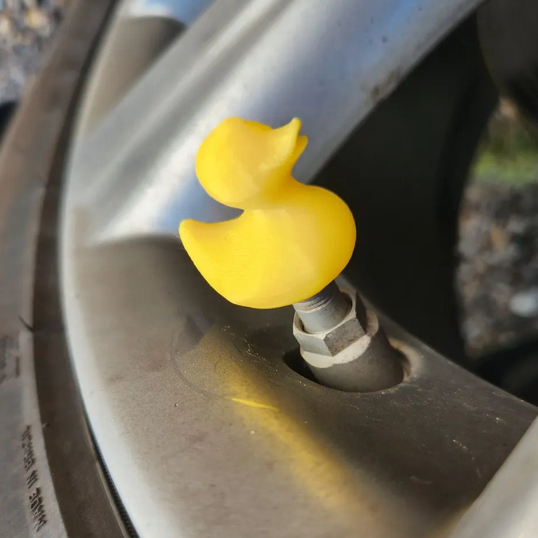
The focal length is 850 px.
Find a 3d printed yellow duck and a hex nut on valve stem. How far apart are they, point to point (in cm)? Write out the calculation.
3d printed yellow duck: at (269, 219), depth ≈ 12.4 cm
Hex nut on valve stem: at (344, 343), depth ≈ 13.8 cm
Offset across the image ≈ 2.3 cm
Depth offset = 13.8 - 12.4 = 1.4 cm
Straight-line distance = √(offset across the image² + depth offset²) = √(2.3² + 1.4²) = 2.7 cm
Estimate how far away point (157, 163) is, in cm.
18.0
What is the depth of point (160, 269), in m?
0.167
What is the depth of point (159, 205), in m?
0.176
